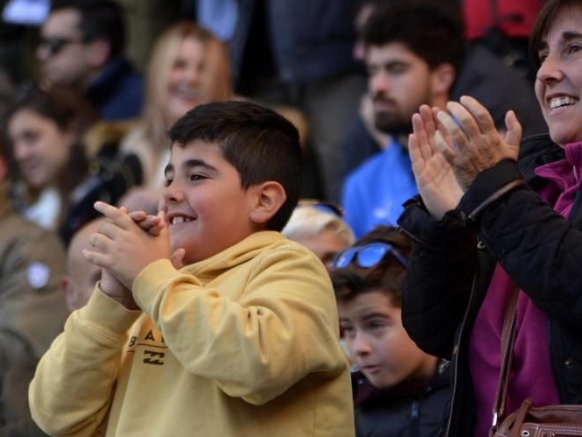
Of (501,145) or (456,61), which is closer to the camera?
(501,145)

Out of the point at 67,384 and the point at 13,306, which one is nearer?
the point at 67,384

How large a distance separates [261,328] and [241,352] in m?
0.10

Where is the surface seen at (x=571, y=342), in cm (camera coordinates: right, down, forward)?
(60, 26, 612)

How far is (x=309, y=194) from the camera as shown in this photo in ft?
44.7

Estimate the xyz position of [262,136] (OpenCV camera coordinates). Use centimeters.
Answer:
(-7, -20, 715)

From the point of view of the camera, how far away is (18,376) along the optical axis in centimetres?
950

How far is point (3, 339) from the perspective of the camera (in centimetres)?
1191

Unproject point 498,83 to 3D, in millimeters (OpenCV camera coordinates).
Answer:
(793, -515, 11029)

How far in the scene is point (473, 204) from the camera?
6099mm

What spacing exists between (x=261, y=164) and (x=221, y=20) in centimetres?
971

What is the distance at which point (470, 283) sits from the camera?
6.64 m

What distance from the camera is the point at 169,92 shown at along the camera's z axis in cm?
1443

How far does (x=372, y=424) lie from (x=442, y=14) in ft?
10.2

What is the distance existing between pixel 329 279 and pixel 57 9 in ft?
33.0

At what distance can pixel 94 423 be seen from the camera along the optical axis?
7.02m

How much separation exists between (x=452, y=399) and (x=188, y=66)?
8055 millimetres

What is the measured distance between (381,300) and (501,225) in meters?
2.49

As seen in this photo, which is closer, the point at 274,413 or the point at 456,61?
the point at 274,413

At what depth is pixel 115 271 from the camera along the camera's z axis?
21.2 feet

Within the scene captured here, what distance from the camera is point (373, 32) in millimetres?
11522
